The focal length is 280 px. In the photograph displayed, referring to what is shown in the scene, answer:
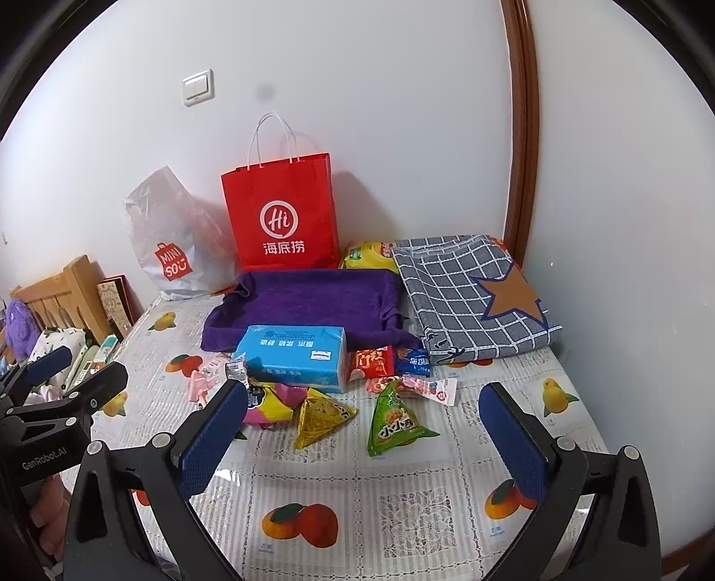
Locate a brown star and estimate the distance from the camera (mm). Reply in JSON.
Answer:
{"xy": [511, 295], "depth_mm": 486}

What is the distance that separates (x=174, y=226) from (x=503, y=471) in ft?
2.325

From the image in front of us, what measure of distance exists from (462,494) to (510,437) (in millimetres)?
238

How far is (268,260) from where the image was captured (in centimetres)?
59.3

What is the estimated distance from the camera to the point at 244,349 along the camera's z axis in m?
0.365

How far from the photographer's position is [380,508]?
23.6 centimetres

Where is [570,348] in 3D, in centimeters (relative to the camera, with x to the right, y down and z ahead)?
(45.5, 9.7, 47.3)

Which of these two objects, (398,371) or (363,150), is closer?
(398,371)

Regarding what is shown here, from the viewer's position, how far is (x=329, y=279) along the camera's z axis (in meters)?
0.593

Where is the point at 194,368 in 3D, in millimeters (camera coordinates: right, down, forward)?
(-296, 112, 408)

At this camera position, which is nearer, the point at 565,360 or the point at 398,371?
the point at 398,371

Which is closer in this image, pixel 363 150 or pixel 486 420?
pixel 486 420

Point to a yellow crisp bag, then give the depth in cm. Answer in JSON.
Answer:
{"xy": [369, 256], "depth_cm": 61.8}

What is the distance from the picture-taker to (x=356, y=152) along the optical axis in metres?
0.575

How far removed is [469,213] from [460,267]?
0.194 meters

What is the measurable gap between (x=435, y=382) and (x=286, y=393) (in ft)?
0.642

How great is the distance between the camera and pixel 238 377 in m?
0.300

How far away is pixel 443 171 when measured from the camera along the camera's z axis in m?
0.601

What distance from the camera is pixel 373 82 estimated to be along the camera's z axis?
1.557ft
